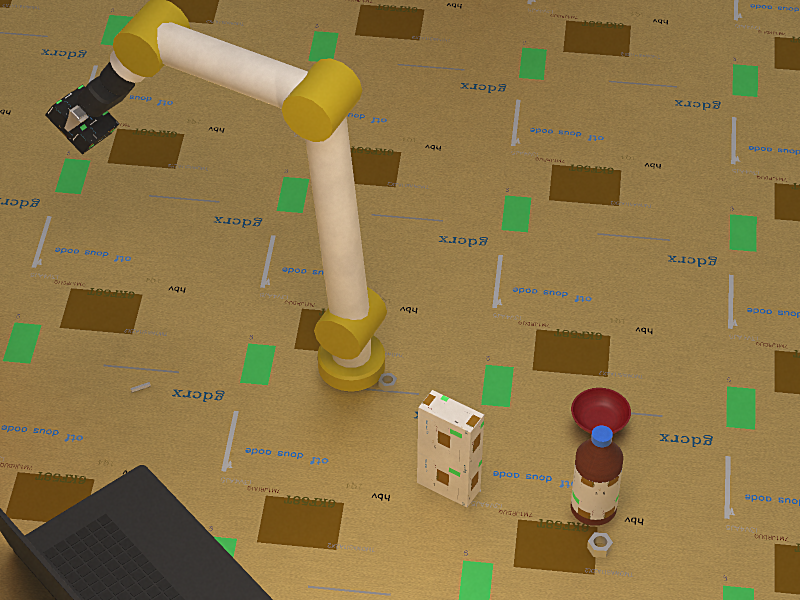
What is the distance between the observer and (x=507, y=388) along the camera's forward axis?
3.479 m

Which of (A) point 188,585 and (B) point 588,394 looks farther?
(B) point 588,394

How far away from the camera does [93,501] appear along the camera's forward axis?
3.311m

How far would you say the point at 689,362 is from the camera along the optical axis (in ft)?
11.539

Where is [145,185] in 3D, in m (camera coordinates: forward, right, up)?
(3.779, -0.436, 0.196)

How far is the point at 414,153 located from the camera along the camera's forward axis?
383.5 centimetres

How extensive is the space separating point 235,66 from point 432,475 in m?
0.681

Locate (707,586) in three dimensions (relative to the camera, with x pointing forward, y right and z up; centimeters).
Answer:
(322.8, 45.0, -41.9)

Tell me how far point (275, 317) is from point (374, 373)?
219 mm

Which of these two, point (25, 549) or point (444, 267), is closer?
point (25, 549)

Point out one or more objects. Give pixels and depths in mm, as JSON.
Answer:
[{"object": "bottle", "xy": [597, 478], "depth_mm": 3215}, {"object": "box", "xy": [84, 129], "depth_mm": 3375}]

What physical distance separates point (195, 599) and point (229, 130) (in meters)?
0.996

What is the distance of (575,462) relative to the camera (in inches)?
127.55

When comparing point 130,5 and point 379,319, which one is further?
point 130,5

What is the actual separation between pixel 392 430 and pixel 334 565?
26.9 cm

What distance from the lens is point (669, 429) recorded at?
3.425 meters

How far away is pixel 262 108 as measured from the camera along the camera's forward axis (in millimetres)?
3909

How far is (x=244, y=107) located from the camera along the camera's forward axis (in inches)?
153.97
